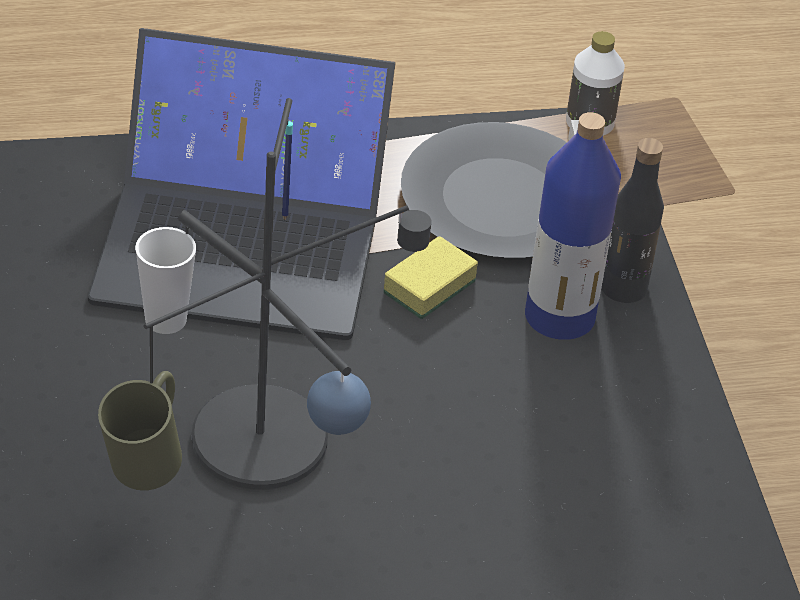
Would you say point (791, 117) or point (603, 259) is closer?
point (603, 259)

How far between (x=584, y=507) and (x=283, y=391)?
0.379 metres

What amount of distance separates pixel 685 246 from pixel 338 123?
1150 millimetres

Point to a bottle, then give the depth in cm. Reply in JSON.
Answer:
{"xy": [635, 228], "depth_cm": 281.6}

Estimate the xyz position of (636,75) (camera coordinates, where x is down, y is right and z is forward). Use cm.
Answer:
(-41.1, 43.3, 426.3)

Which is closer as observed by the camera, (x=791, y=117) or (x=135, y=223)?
(x=135, y=223)

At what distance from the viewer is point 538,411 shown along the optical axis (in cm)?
275.8

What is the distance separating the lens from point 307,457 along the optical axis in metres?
2.661

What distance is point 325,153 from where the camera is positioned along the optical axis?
2.951 metres

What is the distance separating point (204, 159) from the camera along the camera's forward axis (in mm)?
2964

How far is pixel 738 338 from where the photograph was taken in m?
3.784

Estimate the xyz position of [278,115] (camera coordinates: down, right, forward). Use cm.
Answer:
(-23.3, -15.4, 294.4)

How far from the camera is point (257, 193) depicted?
116.88 inches

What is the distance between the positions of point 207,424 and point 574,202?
49.6cm

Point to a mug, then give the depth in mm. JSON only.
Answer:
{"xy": [141, 432], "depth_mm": 2532}

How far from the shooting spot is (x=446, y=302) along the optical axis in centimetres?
288.1

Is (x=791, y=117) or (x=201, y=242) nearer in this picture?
(x=201, y=242)

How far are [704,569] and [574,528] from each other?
152mm

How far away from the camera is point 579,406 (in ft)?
9.083
